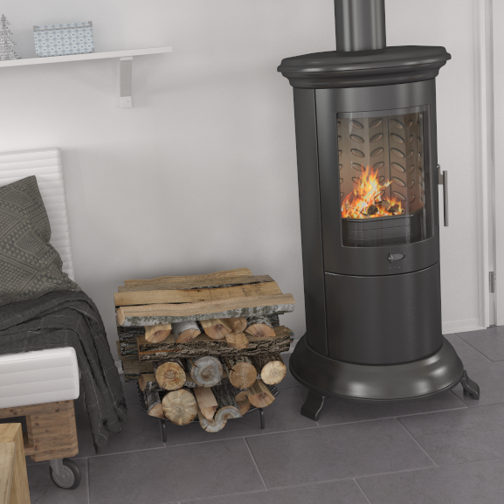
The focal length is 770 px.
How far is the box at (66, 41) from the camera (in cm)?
271.8
